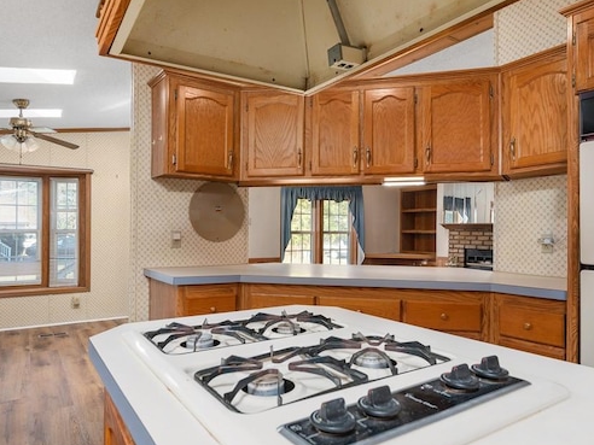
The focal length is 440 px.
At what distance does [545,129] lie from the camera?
264 centimetres

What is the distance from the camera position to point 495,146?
2906 millimetres

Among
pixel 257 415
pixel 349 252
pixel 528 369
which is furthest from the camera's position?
pixel 349 252

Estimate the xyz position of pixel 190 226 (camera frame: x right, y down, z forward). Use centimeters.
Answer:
(-84, 3, 345)

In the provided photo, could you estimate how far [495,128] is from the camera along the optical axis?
2.91 metres

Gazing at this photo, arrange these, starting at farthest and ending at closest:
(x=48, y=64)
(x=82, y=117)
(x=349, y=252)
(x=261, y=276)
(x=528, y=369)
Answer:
1. (x=349, y=252)
2. (x=82, y=117)
3. (x=48, y=64)
4. (x=261, y=276)
5. (x=528, y=369)

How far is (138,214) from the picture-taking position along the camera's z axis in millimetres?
3279

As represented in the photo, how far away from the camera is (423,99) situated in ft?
9.97

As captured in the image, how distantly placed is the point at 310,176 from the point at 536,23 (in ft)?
5.82

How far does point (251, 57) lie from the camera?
111 centimetres

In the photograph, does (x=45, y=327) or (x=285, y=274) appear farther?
(x=45, y=327)

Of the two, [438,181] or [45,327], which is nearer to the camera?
[438,181]

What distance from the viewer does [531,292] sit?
2.33 meters

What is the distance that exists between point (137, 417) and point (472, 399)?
1.74 ft

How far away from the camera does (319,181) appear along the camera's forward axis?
10.6ft

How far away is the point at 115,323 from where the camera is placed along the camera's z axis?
5938mm

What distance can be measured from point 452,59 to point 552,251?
86.8 inches

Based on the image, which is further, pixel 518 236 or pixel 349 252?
pixel 349 252

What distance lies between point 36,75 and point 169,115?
158cm

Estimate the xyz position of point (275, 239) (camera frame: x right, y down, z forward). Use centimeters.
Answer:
(-35, 28, 725)

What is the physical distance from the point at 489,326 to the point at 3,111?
5001 mm

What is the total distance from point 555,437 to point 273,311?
1014 millimetres

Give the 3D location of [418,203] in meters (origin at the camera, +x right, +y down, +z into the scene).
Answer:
(2.36, -0.37, 8.72)
